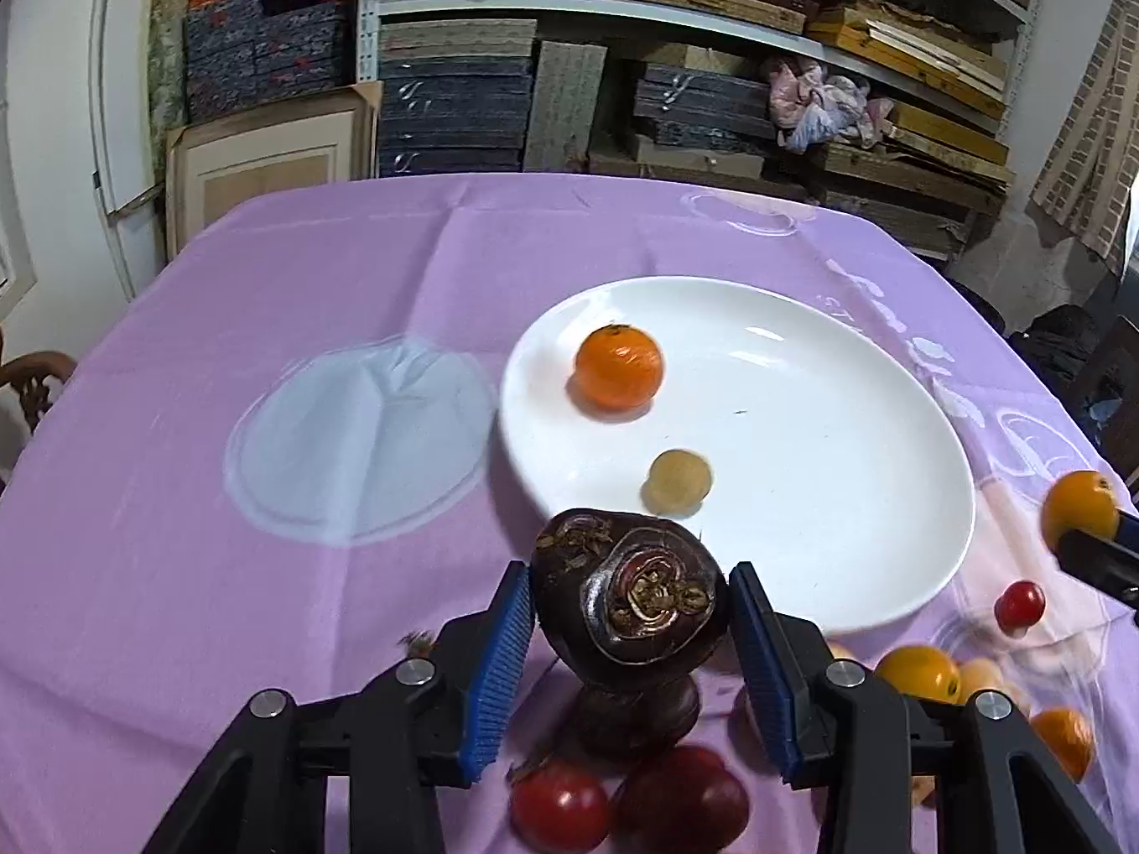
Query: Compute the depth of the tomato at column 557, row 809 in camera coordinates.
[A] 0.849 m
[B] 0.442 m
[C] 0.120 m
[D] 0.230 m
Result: C
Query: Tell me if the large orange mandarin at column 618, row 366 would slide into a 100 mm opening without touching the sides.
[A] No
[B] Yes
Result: B
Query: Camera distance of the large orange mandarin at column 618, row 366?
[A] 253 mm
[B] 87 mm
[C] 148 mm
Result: A
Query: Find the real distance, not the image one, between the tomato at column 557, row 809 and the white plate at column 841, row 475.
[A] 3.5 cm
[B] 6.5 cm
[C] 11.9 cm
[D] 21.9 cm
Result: D
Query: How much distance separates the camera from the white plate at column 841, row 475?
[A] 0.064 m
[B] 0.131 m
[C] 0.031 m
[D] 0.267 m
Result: D
